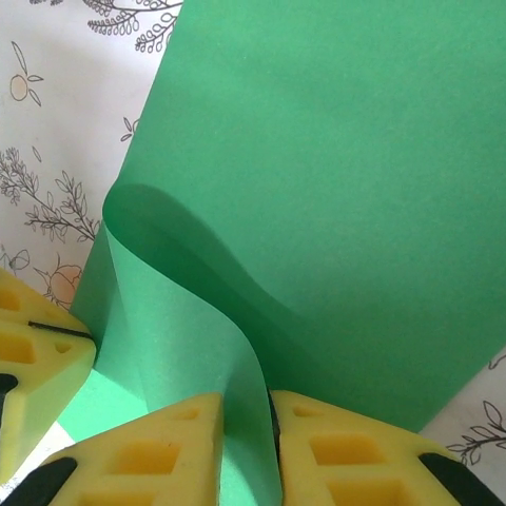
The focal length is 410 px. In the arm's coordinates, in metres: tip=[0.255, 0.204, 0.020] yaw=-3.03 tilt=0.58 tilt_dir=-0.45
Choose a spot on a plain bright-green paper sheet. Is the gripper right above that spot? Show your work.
Plain bright-green paper sheet: pixel (338, 206)
Spot straight below the gripper: (245, 409)
Gap right in the image: about 0.018 m
Gap up in the image: about 0.046 m
Image right, in the arm's axes = (cos(yaw), sin(yaw)) = (cos(-3.03), sin(-3.03)) = (-0.994, -0.111)
Image up, in the arm's axes = (-sin(yaw), cos(yaw)) = (0.111, -0.994)
Move = gap right * image right + gap up * image up = 0.018 * (-0.994, -0.111) + 0.046 * (0.111, -0.994) = (-0.013, -0.048) m
New position = tip + move = (0.255, 0.204) + (-0.013, -0.048) = (0.242, 0.156) m
Length of the move = sqrt((-0.013)^2 + (-0.048)^2) = 0.050 m
Lined up (within 0.02 m)? 0.050 >= 0.02, so no
